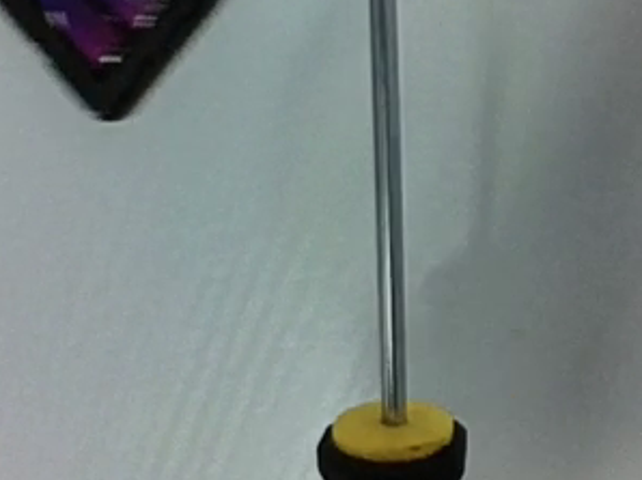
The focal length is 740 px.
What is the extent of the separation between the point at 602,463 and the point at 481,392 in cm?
2.8

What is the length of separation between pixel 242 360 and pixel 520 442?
60mm

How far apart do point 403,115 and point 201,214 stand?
0.048m

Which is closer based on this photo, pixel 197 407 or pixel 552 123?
pixel 552 123

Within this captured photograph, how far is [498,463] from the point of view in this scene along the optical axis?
141mm

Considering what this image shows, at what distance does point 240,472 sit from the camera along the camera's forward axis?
0.159 m

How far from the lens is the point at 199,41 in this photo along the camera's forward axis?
154mm

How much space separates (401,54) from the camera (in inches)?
5.53

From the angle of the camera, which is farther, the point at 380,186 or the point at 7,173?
the point at 7,173

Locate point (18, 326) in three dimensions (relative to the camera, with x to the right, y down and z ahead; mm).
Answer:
(-76, 22, 176)

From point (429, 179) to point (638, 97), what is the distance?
4.3 cm

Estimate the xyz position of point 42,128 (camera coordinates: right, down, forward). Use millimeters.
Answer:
(-67, -26, 169)

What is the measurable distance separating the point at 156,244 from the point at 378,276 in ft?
0.165

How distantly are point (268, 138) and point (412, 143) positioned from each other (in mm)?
30

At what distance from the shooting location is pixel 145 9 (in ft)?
0.473

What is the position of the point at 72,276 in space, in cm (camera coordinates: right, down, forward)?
(-5.9, 0.9, 16.9)

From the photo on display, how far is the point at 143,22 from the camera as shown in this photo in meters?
0.144

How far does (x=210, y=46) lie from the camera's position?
15.3 cm

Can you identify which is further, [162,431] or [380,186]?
[162,431]

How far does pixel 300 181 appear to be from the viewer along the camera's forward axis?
0.489 feet

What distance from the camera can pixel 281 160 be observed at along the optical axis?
15.0cm
